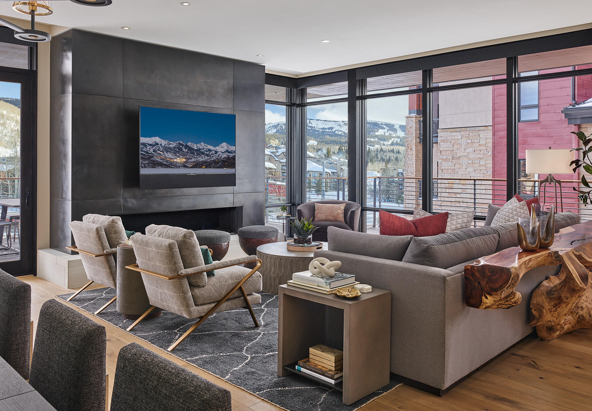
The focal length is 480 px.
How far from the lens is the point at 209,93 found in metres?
6.47

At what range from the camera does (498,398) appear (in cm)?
269

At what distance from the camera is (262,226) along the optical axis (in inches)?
241

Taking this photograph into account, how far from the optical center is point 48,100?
18.3ft

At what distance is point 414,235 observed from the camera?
333cm

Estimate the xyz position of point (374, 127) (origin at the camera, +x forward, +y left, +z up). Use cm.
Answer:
(749, -123, 123)

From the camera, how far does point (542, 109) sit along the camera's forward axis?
838 centimetres

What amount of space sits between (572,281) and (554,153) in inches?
85.0

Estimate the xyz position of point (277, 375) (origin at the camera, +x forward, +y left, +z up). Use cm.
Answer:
(296, 11, -103)

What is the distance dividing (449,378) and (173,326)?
2.16 m

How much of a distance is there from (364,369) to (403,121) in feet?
18.4

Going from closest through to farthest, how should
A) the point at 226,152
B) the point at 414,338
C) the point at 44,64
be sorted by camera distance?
the point at 414,338 < the point at 44,64 < the point at 226,152

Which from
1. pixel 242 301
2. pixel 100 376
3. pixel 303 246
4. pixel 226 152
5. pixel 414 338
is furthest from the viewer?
pixel 226 152

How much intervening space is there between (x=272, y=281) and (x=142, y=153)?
2.34m

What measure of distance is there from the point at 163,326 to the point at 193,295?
0.64 meters

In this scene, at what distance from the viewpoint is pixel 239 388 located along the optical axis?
2.82 meters

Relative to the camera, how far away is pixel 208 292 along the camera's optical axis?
3468 mm

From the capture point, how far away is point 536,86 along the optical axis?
8284 mm

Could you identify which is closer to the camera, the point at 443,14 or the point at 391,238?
the point at 391,238

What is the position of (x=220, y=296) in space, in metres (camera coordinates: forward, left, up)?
(3.56, 0.56, -0.66)

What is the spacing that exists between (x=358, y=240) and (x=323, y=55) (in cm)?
409

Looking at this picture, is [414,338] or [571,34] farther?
[571,34]

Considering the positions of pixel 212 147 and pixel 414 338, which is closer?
pixel 414 338
